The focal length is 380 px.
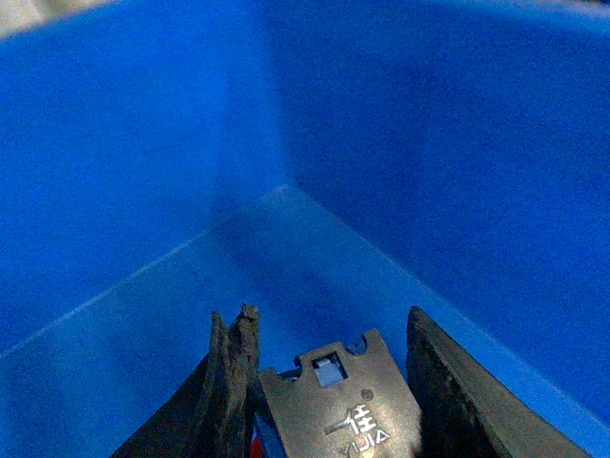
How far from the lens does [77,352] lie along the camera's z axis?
0.898ft

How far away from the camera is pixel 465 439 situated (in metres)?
0.069

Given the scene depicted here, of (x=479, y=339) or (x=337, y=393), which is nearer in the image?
(x=337, y=393)

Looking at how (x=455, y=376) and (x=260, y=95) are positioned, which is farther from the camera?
(x=260, y=95)

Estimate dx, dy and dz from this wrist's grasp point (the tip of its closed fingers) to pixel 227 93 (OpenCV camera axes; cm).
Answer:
(-6.4, -12.3, 17.1)

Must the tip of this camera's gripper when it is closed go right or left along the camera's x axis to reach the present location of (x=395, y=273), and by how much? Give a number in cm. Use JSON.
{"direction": "right", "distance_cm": 5.7}

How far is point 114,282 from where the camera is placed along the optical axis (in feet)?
0.990

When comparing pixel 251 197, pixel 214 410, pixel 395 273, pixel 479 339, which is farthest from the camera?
pixel 251 197

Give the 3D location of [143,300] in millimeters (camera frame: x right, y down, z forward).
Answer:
(-126, 52, 294)

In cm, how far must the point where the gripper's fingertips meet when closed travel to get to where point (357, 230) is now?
21.2

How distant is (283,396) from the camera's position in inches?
3.17

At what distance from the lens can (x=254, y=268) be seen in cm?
29.9

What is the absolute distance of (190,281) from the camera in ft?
0.987

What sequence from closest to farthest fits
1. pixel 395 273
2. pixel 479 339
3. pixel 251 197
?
pixel 479 339 → pixel 395 273 → pixel 251 197

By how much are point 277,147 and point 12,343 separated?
25.1 cm

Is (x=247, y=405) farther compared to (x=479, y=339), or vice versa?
(x=479, y=339)

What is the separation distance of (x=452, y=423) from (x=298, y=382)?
0.104 feet

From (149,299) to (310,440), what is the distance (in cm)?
25.1

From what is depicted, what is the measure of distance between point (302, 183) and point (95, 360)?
211 mm

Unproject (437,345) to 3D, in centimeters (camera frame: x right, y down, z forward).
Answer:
(2.8, 2.4, 8.1)

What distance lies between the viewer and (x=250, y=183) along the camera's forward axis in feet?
1.085

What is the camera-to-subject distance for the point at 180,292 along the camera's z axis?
0.967 ft

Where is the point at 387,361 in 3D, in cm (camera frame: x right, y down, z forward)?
(1.9, 3.0, 8.7)

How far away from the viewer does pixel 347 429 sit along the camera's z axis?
0.254ft

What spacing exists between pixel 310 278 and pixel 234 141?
12.2cm

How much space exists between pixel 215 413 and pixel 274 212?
0.272 m

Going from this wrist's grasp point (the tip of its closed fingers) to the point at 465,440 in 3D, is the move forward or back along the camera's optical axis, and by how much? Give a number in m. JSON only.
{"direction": "back", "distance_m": 0.031}
